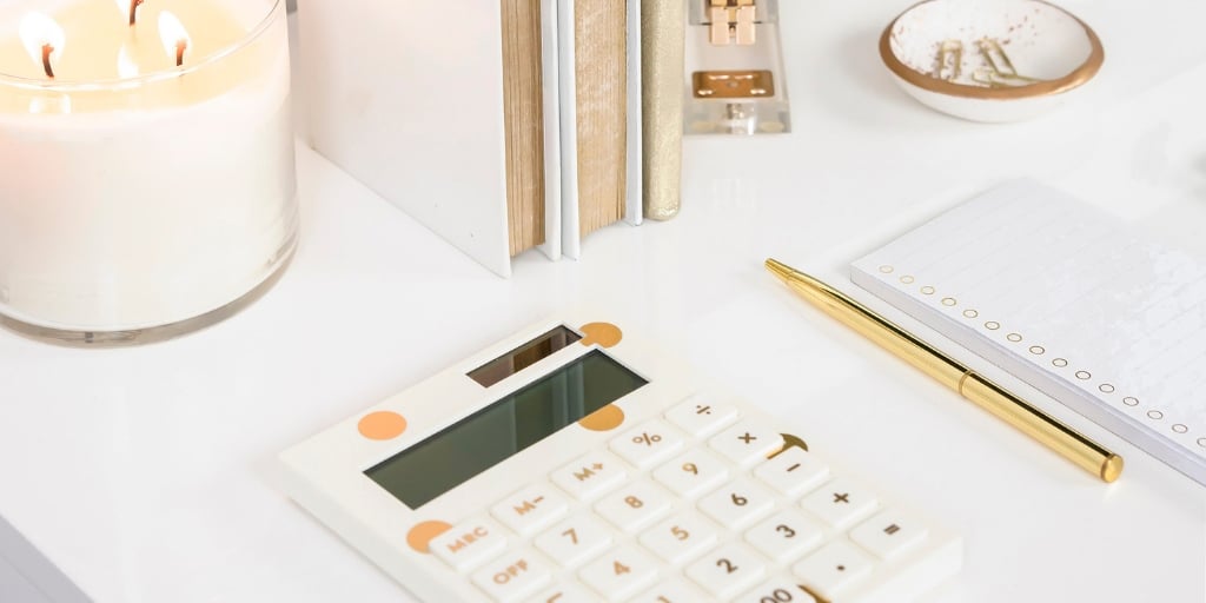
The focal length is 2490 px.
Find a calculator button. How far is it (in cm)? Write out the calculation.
Location: (787, 536)
Edges: (746, 539), (823, 532)
Size in pixels = sqrt((823 - 746)**2 + (539 - 532)**2) = 77 px
True size ~ 2.0 cm
Distance = focal length * true size / size in pixels = 2490 * 2.0 / 77 = 64.7 cm
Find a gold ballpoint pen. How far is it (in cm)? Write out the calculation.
Location: (954, 375)
Edges: (766, 262), (1120, 474)
Size in pixels = sqrt((1120 - 766)**2 + (474 - 262)**2) = 413 px
True size ~ 11.8 cm
Distance = focal length * true size / size in pixels = 2490 * 11.8 / 413 = 71.1 cm
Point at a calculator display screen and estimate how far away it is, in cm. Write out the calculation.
Location: (504, 430)
Edges: (384, 488), (627, 369)
Size in pixels = sqrt((627 - 384)**2 + (488 - 369)**2) = 271 px
True size ~ 7.5 cm
Distance = focal length * true size / size in pixels = 2490 * 7.5 / 271 = 68.9 cm
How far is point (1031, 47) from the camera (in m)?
0.866
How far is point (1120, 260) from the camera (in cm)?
76.1
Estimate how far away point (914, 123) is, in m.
0.844
